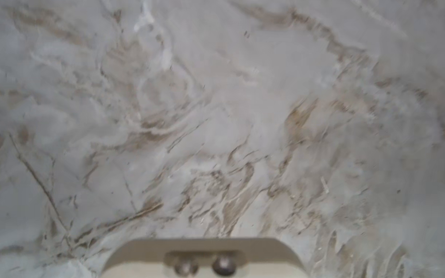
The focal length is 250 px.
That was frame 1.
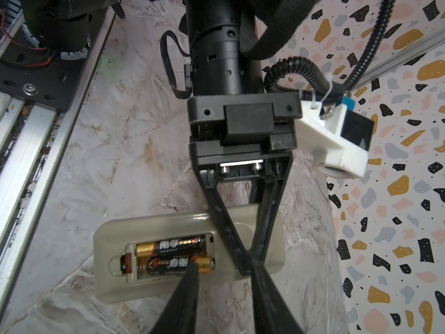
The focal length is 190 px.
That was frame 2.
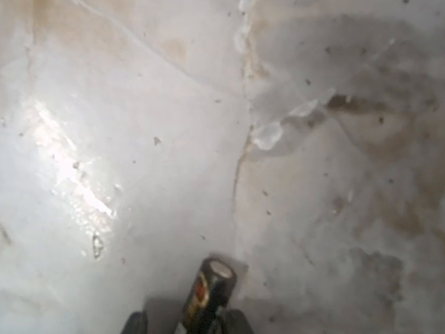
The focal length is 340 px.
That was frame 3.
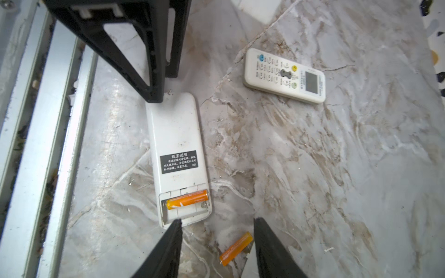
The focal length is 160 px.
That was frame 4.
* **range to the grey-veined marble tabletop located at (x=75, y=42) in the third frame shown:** 0.088 meters.
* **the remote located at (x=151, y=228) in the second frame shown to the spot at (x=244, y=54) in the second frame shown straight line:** 0.126 meters.
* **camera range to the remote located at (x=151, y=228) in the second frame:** 0.127 meters.
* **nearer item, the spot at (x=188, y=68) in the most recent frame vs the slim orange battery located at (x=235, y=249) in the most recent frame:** The slim orange battery located at (x=235, y=249) in the most recent frame.
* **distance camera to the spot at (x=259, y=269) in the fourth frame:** 0.086 meters.
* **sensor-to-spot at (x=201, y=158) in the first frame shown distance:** 0.243 meters.
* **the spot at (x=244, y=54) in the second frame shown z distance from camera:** 0.126 meters.
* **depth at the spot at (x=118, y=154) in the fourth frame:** 0.164 meters.
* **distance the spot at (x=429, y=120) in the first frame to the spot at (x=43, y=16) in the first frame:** 0.463 meters.
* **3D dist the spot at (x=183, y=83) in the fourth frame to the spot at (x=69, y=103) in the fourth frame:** 0.118 meters.
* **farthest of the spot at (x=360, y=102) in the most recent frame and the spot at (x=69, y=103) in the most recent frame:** The spot at (x=360, y=102) in the most recent frame.
